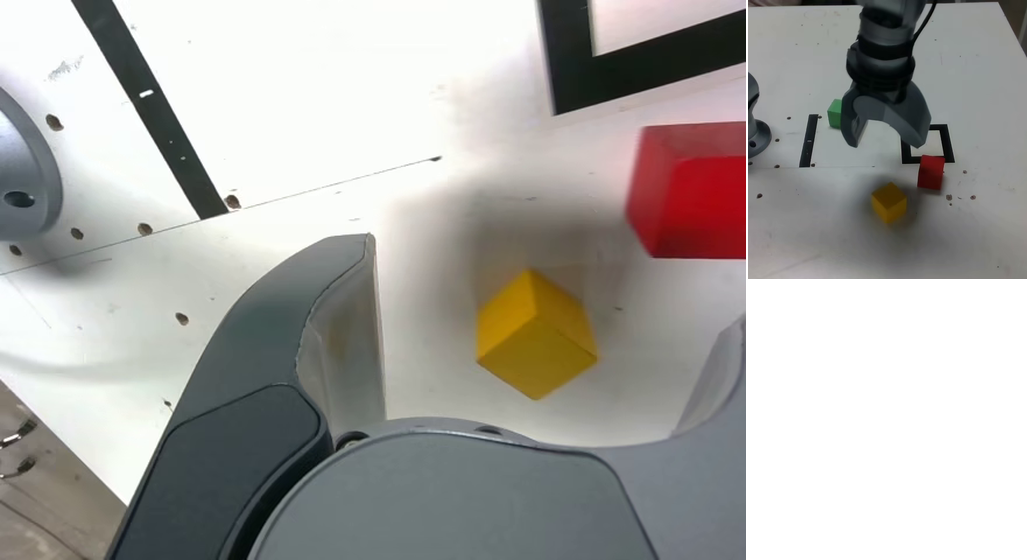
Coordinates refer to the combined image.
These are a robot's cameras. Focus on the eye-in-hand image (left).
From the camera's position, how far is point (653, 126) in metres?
0.184

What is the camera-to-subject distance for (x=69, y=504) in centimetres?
238.6

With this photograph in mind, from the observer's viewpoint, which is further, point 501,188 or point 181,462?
point 501,188

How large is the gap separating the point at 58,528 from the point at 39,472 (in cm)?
54.8

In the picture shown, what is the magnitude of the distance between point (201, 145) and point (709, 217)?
224 millimetres

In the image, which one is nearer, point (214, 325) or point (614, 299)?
point (614, 299)

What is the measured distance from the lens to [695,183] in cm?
15.6

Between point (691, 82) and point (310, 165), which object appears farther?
point (310, 165)

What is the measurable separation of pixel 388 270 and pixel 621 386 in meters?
0.152

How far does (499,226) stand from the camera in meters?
0.223

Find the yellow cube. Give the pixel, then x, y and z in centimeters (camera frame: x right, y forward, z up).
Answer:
(536, 335), at (7.5, 20.5, -2.5)

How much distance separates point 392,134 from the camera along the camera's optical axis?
20.9 cm

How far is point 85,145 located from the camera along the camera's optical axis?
0.245 m

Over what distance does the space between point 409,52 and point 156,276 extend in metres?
0.205

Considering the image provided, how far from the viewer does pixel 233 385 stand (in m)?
0.078

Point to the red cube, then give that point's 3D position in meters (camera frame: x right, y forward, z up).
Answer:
(693, 191), at (0.114, 0.158, 0.031)

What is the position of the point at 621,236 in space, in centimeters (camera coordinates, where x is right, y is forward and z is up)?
(11.9, 21.4, 2.1)

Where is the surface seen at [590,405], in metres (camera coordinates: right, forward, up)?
(0.135, 0.275, -0.076)

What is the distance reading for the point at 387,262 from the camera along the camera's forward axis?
24.8cm
